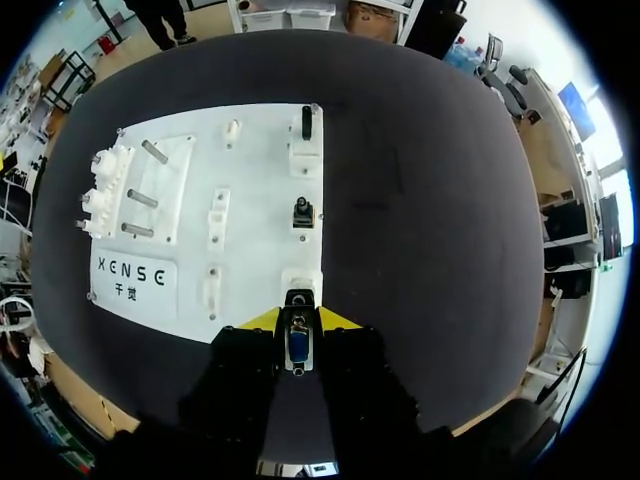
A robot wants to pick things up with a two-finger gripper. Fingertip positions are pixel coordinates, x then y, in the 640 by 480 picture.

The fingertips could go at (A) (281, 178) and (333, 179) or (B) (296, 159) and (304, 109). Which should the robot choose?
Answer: B

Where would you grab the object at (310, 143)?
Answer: [[286, 136], [325, 137]]

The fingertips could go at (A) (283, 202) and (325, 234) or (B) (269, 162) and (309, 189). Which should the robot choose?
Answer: A

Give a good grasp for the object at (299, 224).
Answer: [[280, 216], [325, 217]]

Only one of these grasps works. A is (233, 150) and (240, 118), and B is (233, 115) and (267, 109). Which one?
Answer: A

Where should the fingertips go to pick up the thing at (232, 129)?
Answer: [[217, 135], [248, 132]]

